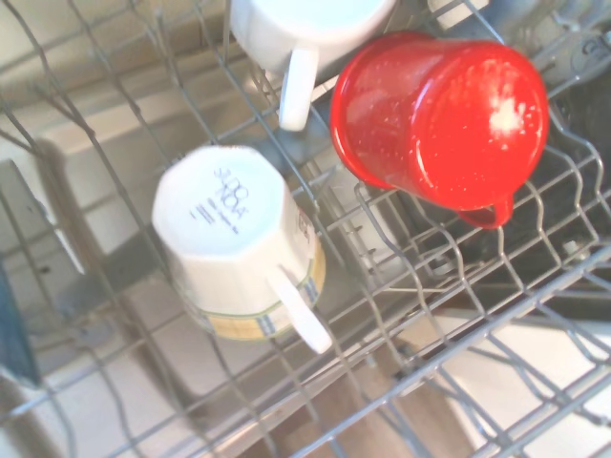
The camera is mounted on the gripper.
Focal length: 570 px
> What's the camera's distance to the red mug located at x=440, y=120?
Around 26.2cm.
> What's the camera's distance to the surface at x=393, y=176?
Around 29.0cm.
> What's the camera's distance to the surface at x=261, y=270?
Around 25.4cm.
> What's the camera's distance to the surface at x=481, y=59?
Around 26.0cm.
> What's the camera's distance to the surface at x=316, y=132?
Around 36.5cm.
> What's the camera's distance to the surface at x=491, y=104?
Around 26.8cm.
